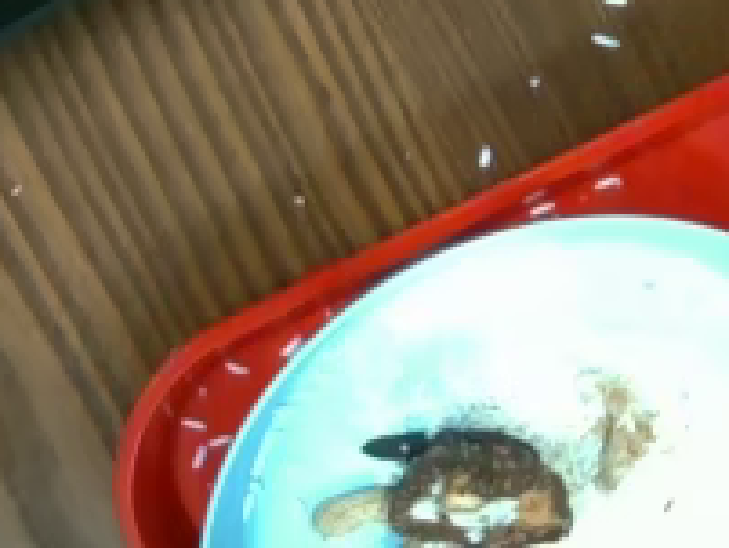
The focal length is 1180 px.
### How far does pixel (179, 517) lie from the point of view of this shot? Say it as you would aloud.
twelve inches

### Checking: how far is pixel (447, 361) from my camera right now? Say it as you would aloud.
twelve inches

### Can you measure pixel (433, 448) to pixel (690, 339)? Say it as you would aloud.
three inches

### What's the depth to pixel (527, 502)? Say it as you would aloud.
twelve inches

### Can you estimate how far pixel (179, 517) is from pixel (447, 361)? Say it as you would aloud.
three inches

